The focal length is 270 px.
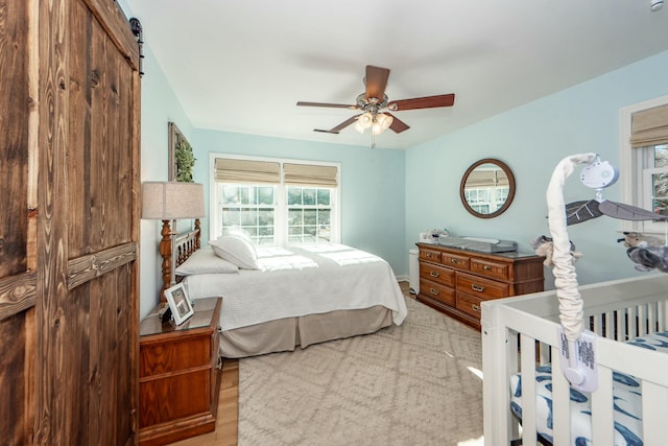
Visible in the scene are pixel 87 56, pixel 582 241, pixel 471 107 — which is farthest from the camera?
pixel 471 107

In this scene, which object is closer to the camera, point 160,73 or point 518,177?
point 160,73

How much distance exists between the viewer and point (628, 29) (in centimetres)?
183

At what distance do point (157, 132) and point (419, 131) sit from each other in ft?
10.9

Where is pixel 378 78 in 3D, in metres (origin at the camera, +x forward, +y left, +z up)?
(1.95, -0.32, 1.04)

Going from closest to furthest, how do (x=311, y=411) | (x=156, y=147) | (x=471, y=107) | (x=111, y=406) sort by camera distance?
1. (x=111, y=406)
2. (x=311, y=411)
3. (x=156, y=147)
4. (x=471, y=107)

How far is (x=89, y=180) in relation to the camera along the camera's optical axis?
35.3 inches

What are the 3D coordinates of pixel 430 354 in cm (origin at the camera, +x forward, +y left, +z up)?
(241, -87, -118)

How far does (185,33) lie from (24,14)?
5.06ft

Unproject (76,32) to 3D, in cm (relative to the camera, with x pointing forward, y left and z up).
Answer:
(81, 78, 57)

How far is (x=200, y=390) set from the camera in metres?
1.58

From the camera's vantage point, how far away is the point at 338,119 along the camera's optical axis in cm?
346

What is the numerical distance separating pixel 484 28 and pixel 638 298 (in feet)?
6.09

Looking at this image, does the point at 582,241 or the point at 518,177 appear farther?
the point at 518,177

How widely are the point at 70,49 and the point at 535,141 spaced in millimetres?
3727

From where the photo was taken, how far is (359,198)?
4926mm

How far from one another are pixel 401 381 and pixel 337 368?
0.51 metres

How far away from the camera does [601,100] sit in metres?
2.43

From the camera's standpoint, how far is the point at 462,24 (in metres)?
1.75

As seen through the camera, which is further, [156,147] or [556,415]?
[156,147]

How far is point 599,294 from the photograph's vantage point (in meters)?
1.38

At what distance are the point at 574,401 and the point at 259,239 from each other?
402 centimetres

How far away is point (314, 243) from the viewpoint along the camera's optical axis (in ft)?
14.3
